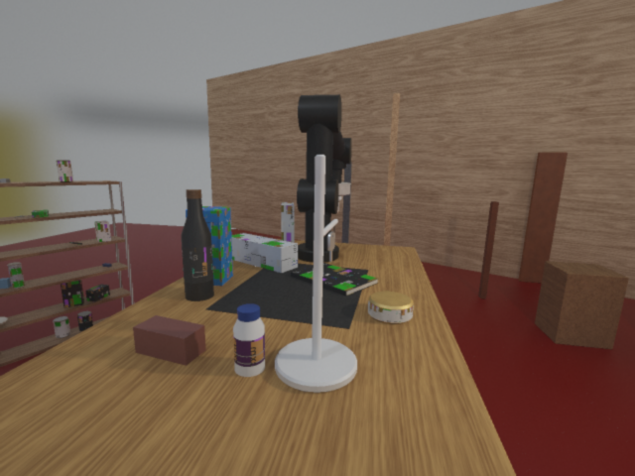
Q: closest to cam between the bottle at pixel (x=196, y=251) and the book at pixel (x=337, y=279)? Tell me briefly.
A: That would be the bottle.
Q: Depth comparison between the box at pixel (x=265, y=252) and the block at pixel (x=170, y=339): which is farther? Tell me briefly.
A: The farther one is the box.
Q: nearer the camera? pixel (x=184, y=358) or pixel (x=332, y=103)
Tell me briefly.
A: Pixel (x=184, y=358) is closest.
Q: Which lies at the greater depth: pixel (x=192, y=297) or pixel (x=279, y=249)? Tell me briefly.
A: Pixel (x=279, y=249), I'd say.
